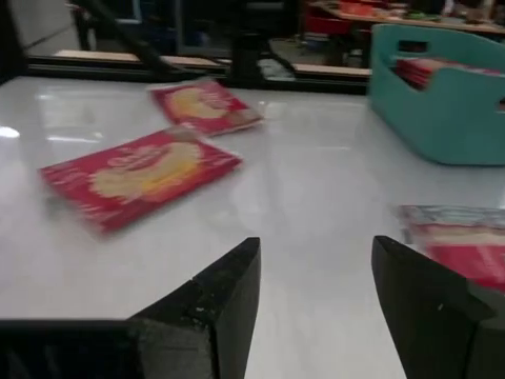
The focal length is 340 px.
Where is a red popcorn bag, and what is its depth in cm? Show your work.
Location: (125, 179)
Edges: (70, 201), (226, 152)
Span in the image = sqrt((226 - 70)^2 + (201 - 152)^2) = 164 px
Physical span: about 15.4 cm
Depth = focal length * physical span / span in the image = 340 * 15.4 / 164 = 31.9 cm
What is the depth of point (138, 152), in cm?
35.0
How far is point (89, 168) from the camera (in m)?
0.314
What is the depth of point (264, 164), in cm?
38.0
